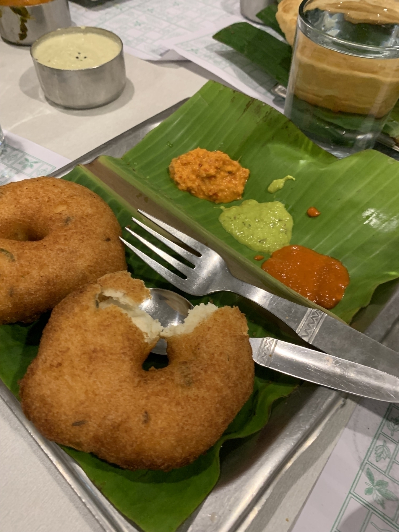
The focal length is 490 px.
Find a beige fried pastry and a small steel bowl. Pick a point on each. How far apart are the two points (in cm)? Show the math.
Beige fried pastry: pixel (126, 395), depth ≈ 18.5 cm
Small steel bowl: pixel (83, 79), depth ≈ 32.0 cm
Offset across the image ≈ 17.7 cm
Depth offset = 32.0 − 18.5 = 13.5 cm
Straight-line distance = √(offset across the image² + depth offset²) = √(17.7² + 13.5²) = 22.3 cm
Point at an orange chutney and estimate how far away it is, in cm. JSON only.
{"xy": [309, 274], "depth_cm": 24.5}
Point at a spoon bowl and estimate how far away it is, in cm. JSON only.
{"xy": [166, 311], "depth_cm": 22.5}
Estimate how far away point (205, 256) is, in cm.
23.8
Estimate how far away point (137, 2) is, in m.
0.459
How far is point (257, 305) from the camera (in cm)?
22.6
